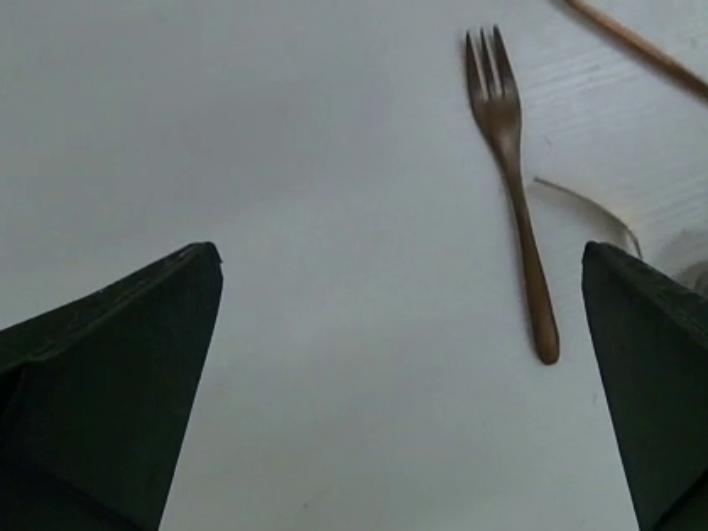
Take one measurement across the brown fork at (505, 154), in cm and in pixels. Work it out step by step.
Actual size ≈ 16.5 cm
Opposite edges: (480, 30), (547, 363)
Apparent size = √((547 - 480)² + (363 - 30)²) = 340 px
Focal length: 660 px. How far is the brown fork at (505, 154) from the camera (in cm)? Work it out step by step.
Depth = focal length · actual size / apparent size = 660 · 16.5 / 340 = 32.0 cm
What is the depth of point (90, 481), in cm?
9.3
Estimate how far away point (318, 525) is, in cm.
31.9
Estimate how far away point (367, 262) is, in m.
0.324
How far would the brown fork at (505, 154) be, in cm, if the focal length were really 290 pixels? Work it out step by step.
Depth = focal length · actual size / apparent size = 290 · 16.5 / 340 = 14.1 cm
